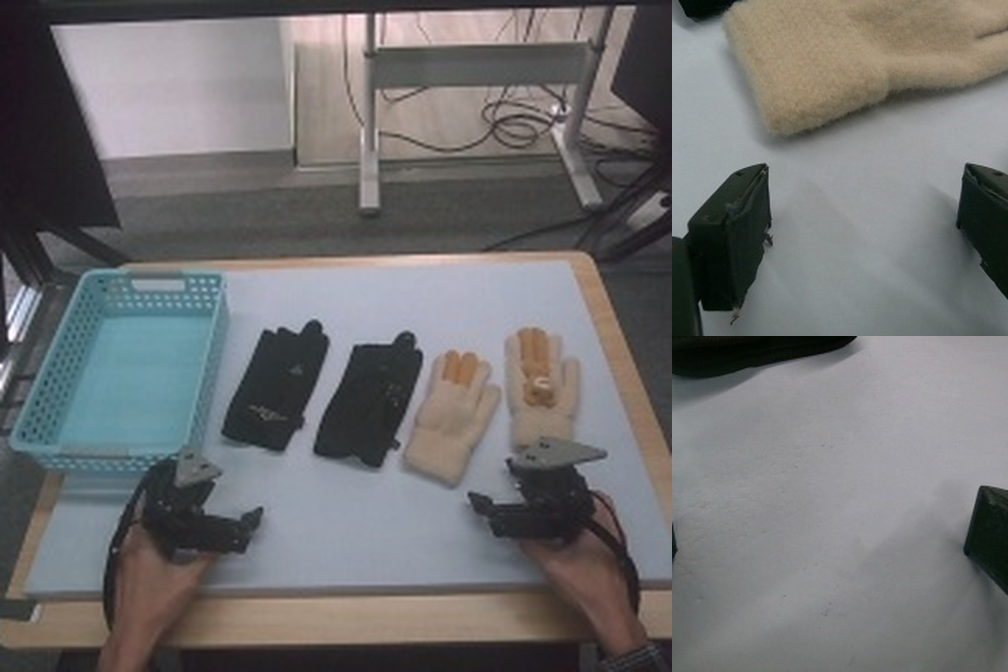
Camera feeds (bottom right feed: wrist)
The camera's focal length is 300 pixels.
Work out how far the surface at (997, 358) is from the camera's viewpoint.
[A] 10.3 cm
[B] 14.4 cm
B
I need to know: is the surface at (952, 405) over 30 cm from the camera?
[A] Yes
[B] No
B
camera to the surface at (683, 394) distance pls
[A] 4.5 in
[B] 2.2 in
A
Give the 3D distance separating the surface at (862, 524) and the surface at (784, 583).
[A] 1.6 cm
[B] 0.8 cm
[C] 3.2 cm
C
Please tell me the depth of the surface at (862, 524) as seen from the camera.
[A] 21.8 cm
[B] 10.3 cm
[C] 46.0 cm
B
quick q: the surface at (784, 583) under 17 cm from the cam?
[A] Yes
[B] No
A
